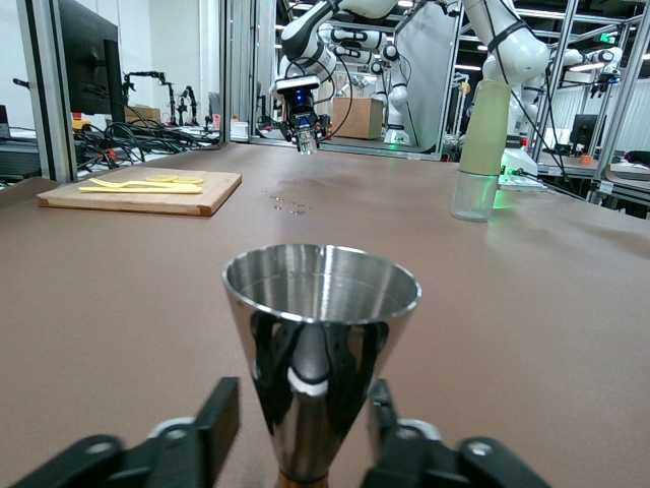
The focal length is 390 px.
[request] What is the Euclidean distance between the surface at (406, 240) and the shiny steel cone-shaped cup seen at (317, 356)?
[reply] 48.2 cm
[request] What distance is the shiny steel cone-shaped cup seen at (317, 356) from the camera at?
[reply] 7.9 cm
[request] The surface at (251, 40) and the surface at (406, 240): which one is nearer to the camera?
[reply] the surface at (406, 240)
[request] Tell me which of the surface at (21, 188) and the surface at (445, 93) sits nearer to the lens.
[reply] the surface at (21, 188)
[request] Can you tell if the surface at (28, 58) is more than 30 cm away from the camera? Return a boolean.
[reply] true
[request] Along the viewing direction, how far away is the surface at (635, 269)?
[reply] 50.4 cm
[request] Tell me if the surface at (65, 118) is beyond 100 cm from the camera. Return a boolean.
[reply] false
